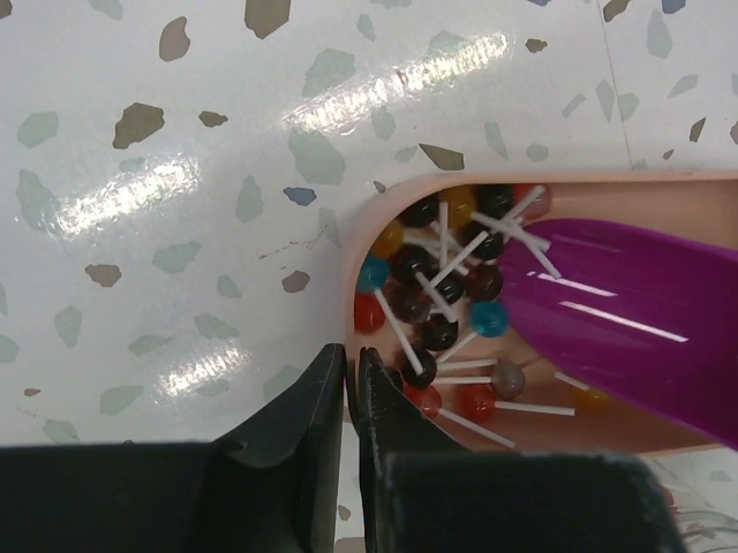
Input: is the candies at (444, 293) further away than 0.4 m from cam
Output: No.
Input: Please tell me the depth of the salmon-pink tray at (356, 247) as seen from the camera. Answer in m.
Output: 0.15
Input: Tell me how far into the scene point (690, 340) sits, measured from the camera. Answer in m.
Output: 0.15
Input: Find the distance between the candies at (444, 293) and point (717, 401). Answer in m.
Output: 0.10
